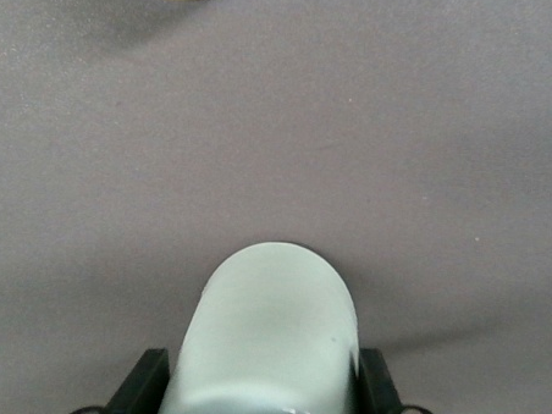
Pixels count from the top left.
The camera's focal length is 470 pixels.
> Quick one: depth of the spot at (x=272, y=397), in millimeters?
Approximately 108mm
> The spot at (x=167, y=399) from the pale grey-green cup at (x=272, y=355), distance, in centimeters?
Approximately 3cm
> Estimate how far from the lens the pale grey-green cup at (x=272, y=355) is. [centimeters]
Approximately 12cm
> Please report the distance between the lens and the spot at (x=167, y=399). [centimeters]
Approximately 12cm
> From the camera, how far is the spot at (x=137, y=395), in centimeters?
Approximately 13cm
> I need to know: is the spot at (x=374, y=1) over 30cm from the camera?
No
